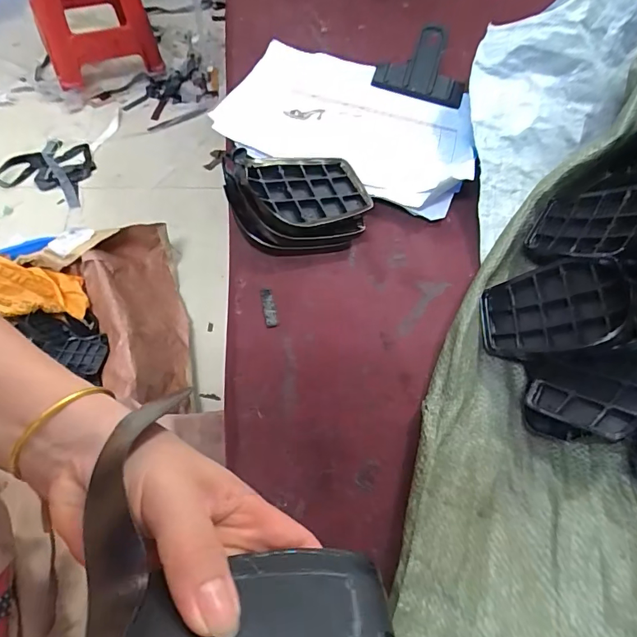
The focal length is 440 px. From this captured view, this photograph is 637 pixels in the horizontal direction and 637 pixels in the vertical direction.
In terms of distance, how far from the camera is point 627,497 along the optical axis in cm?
31.8

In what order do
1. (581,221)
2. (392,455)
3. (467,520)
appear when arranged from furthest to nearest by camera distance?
(581,221)
(392,455)
(467,520)

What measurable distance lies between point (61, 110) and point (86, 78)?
142mm

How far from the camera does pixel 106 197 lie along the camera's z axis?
1330 millimetres

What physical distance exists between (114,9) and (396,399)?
6.090 feet

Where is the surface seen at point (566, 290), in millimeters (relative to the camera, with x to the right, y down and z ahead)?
(201, -23, 355)

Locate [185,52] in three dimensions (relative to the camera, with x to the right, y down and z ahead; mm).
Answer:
(-485, -971, 1594)

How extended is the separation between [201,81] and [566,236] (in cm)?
152.3

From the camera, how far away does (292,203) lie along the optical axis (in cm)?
42.1

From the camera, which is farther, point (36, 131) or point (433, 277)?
point (36, 131)

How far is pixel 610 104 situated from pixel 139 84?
1.53 m

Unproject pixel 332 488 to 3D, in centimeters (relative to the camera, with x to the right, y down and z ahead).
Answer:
(1.1, 12.9, 33.2)

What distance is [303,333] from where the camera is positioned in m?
0.39

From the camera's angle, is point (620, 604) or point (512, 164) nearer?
point (620, 604)

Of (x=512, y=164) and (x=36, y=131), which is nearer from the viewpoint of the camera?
(x=512, y=164)

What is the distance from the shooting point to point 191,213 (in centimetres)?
132.1

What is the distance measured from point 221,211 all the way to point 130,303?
41.1 centimetres

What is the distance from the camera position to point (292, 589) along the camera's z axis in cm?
17.8

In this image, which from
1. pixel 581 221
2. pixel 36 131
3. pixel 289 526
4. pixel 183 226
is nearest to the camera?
pixel 289 526

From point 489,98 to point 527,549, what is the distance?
447 mm

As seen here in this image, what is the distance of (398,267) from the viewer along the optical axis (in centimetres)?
44.0

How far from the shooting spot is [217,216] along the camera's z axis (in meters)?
1.29

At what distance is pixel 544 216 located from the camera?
429 millimetres
